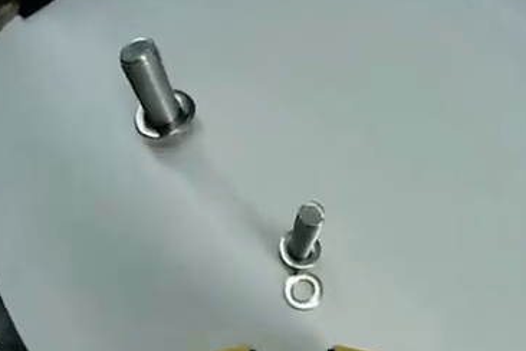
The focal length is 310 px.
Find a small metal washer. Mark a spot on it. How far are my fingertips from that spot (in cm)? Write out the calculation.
Where the fingertips would meet: at (305, 340), depth ≈ 12.8 cm
Small metal washer: at (302, 305), depth ≈ 14.5 cm
Ahead = object depth - fingertip depth = 14.5 - 12.8 = 1.7 cm
Right of the fingertips ≈ 0.0 cm
Down from the fingertips ≈ -1.1 cm
Straight-line distance = sqrt(ahead^2 + right^2 + down^2) = sqrt(1.7^2 + 0.0^2 + (-1.1)^2) = 2.0 cm
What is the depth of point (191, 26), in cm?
21.1
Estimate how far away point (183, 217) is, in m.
0.158
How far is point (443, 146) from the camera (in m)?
0.179
